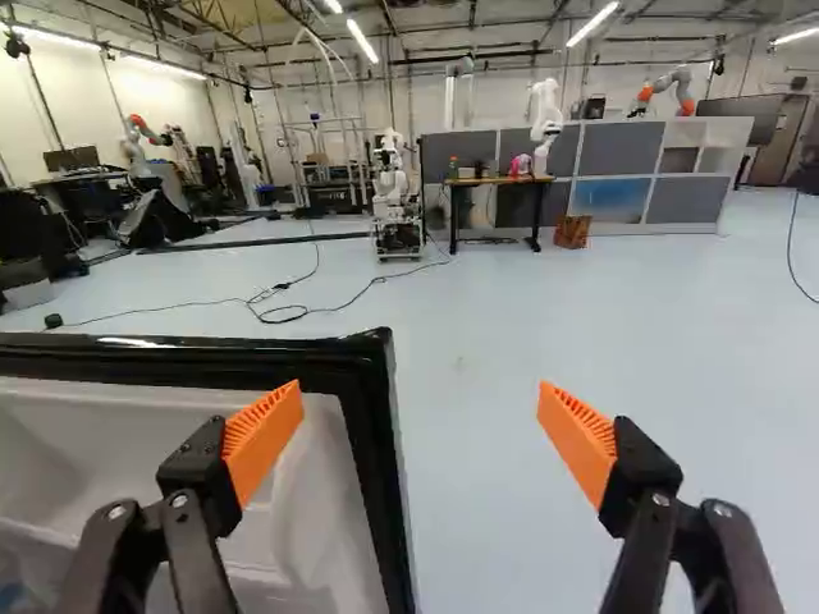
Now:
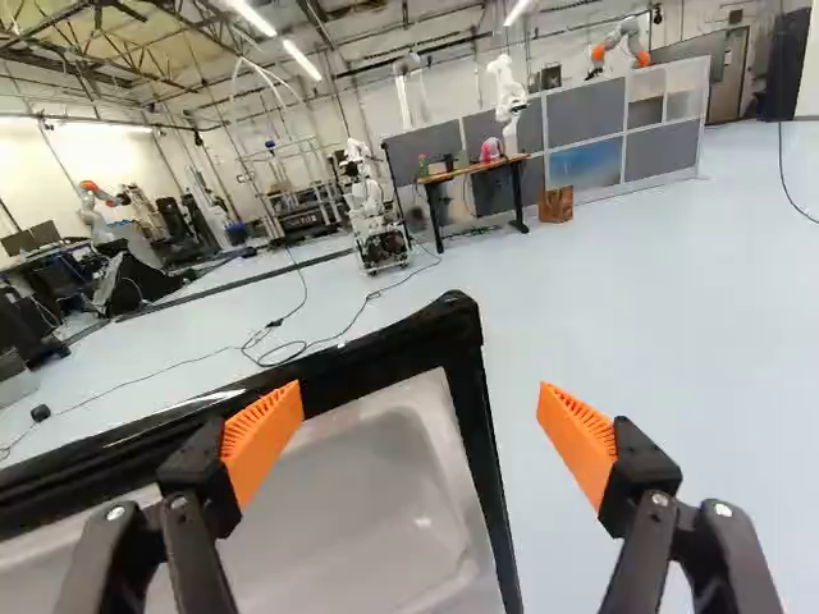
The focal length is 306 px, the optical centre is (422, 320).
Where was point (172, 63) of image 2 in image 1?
[237, 18]
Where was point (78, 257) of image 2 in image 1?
[113, 186]
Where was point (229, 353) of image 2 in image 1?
[235, 304]
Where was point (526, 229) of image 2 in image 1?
[538, 248]
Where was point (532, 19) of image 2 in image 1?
[595, 46]
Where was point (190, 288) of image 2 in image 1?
[211, 237]
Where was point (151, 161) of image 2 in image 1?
[199, 109]
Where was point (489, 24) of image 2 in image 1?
[552, 42]
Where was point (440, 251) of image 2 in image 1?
[452, 252]
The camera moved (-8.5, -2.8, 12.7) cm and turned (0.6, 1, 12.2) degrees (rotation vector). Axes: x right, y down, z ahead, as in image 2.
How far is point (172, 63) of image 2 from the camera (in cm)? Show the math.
In image 1: (237, 18)
Lens distortion: too large to triangulate
Estimated depth ≈ 588.6 cm
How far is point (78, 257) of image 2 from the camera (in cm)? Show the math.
In image 1: (113, 186)
Lens distortion: too large to triangulate
Estimated depth ≈ 451.8 cm
